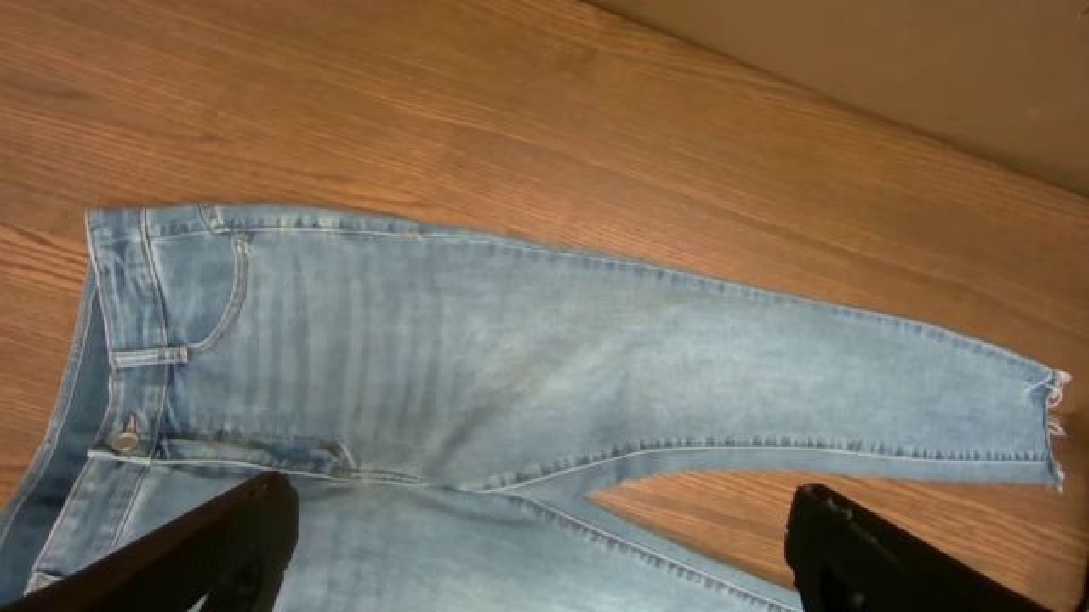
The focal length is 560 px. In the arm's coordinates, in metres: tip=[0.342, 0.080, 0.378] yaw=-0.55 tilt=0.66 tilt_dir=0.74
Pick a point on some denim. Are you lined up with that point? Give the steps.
Denim: at (467, 374)
Spot straight below the gripper: (450, 423)
Error right in the picture ≈ 0.013 m
Error up in the picture ≈ 0.041 m
Picture right, in the arm's axes = (cos(yaw), sin(yaw)) = (cos(-0.55), sin(-0.55)) = (0.853, -0.523)
Picture up, in the arm's axes = (-sin(yaw), cos(yaw)) = (0.523, 0.853)
Move = error right · picture right + error up · picture up = 0.013 · (0.853, -0.523) + 0.041 · (0.523, 0.853) = (0.033, 0.028) m
Target = tip + move = (0.342, 0.080) + (0.033, 0.028) = (0.375, 0.108) m
Length of the move = √(0.033² + 0.028²) = 0.043 m
Lined up (within 0.02 m)? 0.043 ≥ 0.02, so no
